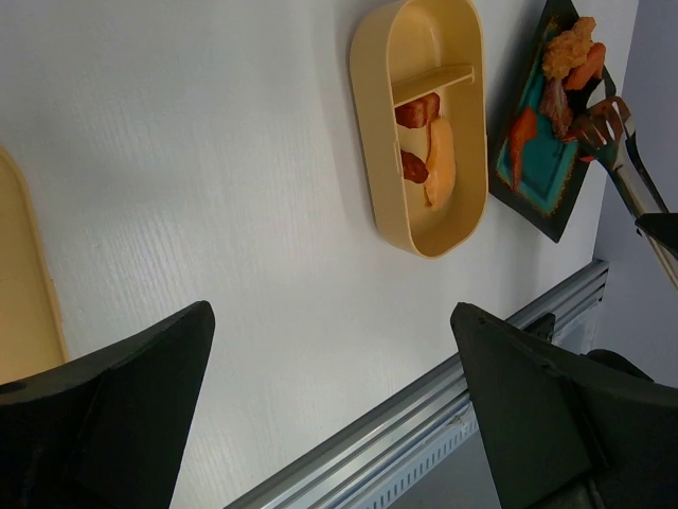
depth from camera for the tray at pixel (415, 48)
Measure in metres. approx. 0.313 meters
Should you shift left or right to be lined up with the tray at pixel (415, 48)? right
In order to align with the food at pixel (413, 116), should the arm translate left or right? right
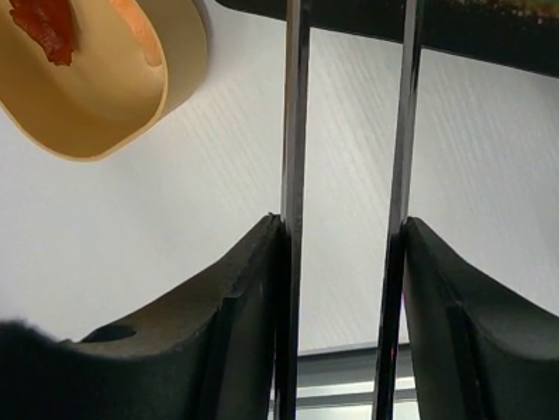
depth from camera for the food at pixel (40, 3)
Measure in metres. approx. 0.259 meters
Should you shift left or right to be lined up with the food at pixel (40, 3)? left
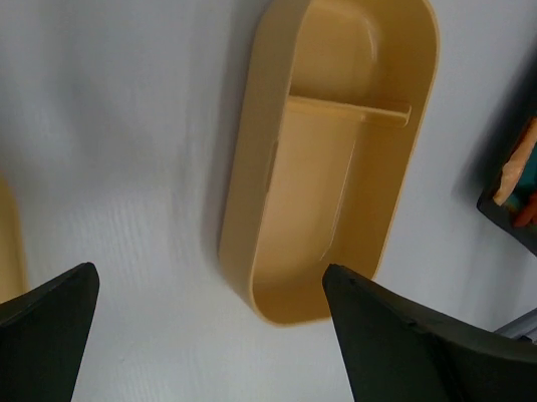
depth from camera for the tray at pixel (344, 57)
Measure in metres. approx. 0.226 meters
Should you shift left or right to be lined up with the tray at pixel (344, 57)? right
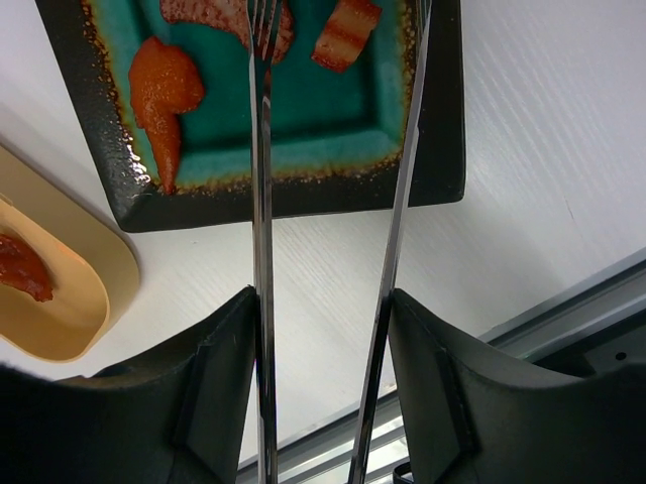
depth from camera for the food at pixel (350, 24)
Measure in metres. approx. 0.180 meters
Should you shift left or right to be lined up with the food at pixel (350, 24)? right
